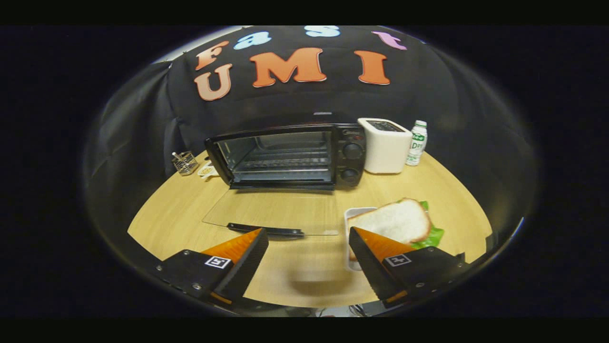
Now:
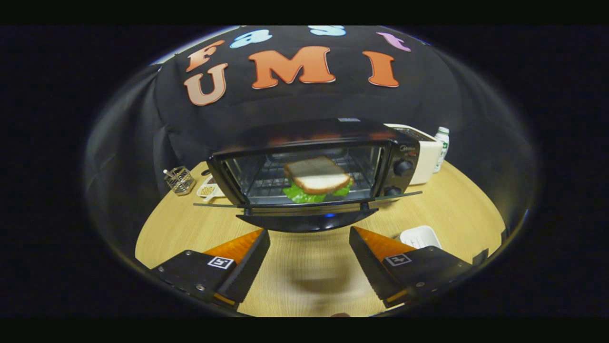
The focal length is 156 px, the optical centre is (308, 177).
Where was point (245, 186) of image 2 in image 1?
[232, 164]
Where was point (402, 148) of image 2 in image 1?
[345, 132]
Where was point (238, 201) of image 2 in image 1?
[226, 177]
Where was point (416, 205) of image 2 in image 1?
[381, 192]
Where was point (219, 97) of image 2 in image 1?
[225, 94]
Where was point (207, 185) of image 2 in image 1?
[207, 167]
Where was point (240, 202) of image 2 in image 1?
[228, 178]
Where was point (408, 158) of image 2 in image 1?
[355, 141]
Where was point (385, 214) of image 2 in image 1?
[347, 197]
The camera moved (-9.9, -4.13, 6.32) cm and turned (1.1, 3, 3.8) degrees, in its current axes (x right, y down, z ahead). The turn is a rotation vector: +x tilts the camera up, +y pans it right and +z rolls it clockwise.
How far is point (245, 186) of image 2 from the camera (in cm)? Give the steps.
Same point in image 1: (232, 164)
Lens distortion: too large to triangulate
Depth: about 33.6 cm
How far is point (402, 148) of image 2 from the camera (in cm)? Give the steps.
Same point in image 1: (345, 132)
Lens distortion: too large to triangulate
Depth: about 21.1 cm
